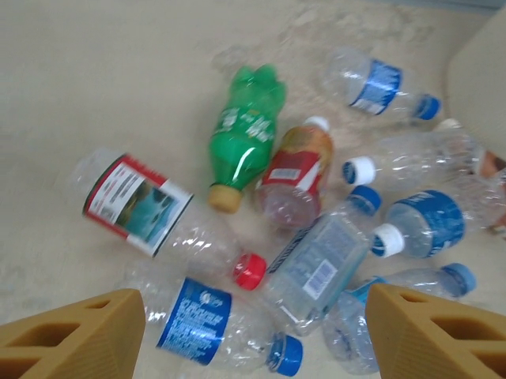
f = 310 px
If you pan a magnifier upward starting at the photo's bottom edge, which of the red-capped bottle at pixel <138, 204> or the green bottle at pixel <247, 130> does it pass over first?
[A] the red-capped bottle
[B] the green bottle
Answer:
A
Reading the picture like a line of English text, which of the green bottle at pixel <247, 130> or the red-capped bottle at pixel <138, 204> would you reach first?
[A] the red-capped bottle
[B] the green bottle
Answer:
A
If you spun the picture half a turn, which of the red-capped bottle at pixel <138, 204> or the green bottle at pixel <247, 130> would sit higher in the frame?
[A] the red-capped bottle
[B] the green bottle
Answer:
A
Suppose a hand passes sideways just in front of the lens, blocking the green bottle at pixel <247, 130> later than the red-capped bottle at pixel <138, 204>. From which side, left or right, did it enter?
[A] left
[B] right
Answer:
A
